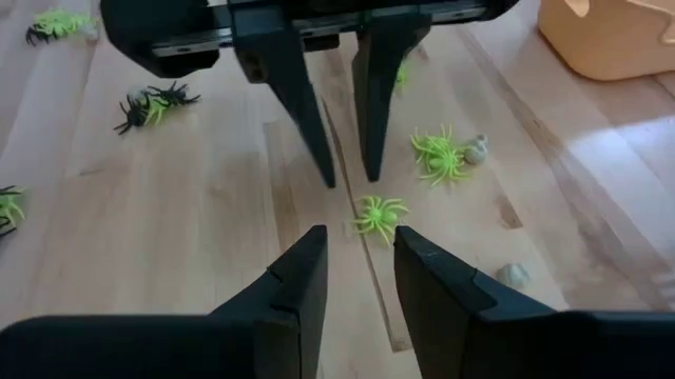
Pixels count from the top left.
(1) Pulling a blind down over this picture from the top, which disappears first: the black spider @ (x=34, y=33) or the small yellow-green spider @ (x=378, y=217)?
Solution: The black spider.
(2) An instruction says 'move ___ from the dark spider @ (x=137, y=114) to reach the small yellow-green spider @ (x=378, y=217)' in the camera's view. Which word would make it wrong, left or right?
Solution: Left.
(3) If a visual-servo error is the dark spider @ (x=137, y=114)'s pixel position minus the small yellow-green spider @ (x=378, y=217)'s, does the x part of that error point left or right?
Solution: Left.
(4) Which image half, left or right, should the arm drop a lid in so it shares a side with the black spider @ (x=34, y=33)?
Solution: Left.
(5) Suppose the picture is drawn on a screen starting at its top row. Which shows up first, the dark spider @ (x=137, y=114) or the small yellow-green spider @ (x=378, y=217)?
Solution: The dark spider.
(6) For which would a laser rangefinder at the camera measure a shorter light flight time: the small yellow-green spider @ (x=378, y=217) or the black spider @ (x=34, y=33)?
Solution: The small yellow-green spider.
